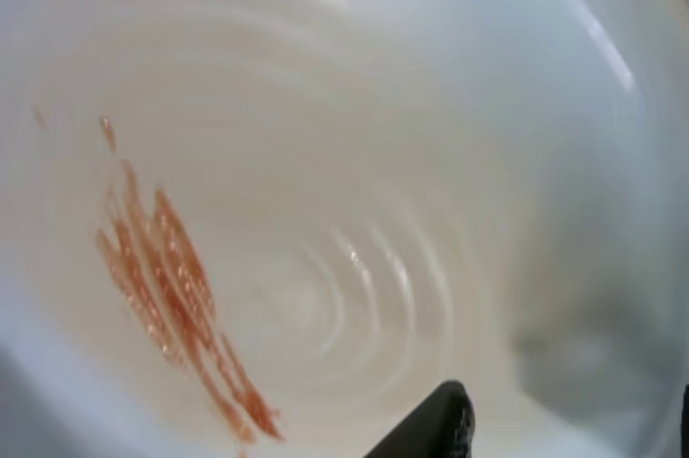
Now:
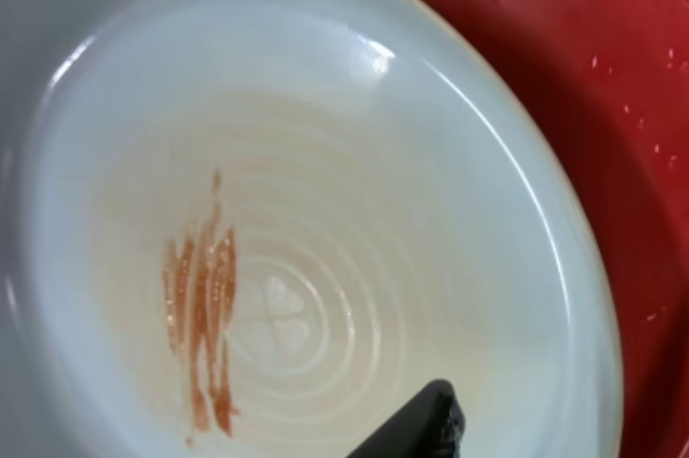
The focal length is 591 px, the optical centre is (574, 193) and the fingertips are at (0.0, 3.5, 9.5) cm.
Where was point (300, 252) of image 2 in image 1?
[265, 204]
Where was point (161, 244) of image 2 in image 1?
[91, 240]
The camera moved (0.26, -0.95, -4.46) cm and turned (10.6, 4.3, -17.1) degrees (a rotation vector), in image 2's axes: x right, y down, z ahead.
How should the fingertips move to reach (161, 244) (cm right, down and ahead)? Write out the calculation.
Match in image 1: (91, 240)
Lens distortion: small
With the camera's turn undone = (91, 240) rotated by (-10.6, -4.3, 17.1) degrees = (-1, 193)
Shift in x = -1 - 161 = -162 px
Pixels from centre = -1 - 574 = -575 px
Depth = (focal length * move right - pixels from centre * move ahead) / shift = (591 * 0.26 - (-575) * (-4.46)) / (-162) = (153.66 - 2564.5) / (-162) = -2410.84 / (-162) = 14.9 cm
Right of the camera ~ -10.6 cm
Down from the camera ~ 1.3 cm
From the fingertips = (right, down, depth) - fingertips = (-10.6, 1.3, 14.9) - (0.0, 3.5, 9.5) = (-10.6, -2.2, 5.4) cm
If I closed now, would that point be between the fingertips? no
